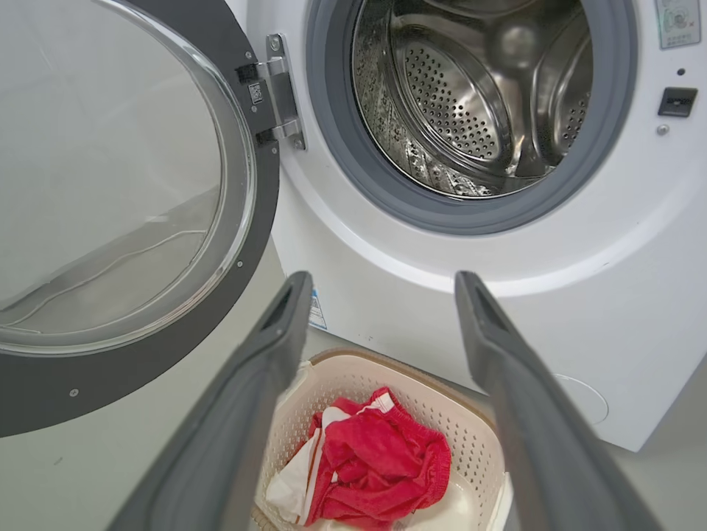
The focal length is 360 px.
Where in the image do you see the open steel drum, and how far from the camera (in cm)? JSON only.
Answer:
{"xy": [468, 89], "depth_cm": 69.7}

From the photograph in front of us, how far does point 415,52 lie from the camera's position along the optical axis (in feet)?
2.345

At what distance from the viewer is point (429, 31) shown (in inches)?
26.59

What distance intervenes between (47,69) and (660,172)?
0.548 metres

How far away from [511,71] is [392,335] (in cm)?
52.4

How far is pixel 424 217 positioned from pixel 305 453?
353 mm

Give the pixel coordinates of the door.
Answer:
[254, 243]

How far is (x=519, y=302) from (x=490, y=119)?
17.23 inches

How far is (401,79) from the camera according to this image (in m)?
0.758

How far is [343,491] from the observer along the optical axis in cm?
47.2

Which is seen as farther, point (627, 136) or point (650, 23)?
point (627, 136)

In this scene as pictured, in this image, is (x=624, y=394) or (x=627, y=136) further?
(x=624, y=394)

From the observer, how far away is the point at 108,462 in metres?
0.625

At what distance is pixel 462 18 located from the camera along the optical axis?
0.633 metres

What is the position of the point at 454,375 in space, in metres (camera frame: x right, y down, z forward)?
(0.165, 0.180, 0.591)

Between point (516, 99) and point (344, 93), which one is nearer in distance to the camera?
point (344, 93)

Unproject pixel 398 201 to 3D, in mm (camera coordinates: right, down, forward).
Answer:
(58, -84, 478)

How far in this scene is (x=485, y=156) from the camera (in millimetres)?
754

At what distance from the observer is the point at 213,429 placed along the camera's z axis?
0.067 metres
